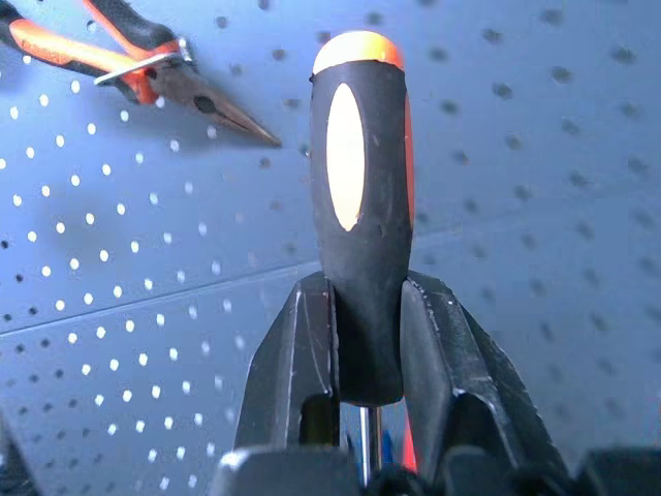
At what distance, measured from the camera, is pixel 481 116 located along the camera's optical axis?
0.608 ft

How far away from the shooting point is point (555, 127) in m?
0.18

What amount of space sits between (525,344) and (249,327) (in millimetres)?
153

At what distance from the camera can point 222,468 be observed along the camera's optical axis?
4.5cm

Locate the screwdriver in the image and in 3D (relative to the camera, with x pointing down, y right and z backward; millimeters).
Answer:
(359, 208), at (-9, 6, -85)

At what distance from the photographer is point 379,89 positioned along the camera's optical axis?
0.09 metres

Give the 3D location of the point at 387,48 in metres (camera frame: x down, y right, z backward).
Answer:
(-0.044, 0.013, -0.087)

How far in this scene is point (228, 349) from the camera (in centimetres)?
25.0

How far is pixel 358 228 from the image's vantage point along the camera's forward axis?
0.279ft

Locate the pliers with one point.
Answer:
(133, 68)

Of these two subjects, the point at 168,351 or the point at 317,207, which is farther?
the point at 168,351

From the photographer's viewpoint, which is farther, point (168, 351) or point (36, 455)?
point (36, 455)

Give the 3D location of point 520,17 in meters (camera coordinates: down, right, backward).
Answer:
(-0.101, 0.082, -0.172)

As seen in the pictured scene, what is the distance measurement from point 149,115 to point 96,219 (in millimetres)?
74

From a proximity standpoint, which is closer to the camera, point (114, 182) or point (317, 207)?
point (317, 207)

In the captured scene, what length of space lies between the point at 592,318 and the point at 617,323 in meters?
0.01

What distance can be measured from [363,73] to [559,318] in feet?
0.57

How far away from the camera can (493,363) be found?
6.8cm

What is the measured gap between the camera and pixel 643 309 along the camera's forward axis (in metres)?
0.19
